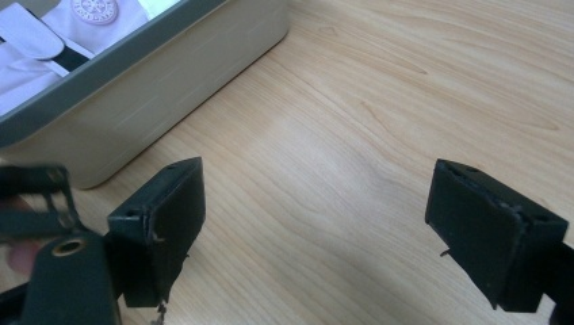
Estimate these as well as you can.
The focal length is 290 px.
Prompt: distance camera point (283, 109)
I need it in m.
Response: 0.246 metres

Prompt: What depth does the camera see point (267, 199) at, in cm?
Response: 20.9 centimetres

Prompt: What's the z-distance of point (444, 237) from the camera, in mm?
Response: 89 millimetres

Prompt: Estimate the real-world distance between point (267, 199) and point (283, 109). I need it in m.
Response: 0.081 metres

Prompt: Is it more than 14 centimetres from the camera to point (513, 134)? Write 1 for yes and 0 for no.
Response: 1

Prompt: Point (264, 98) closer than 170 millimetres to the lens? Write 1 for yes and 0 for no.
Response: 0

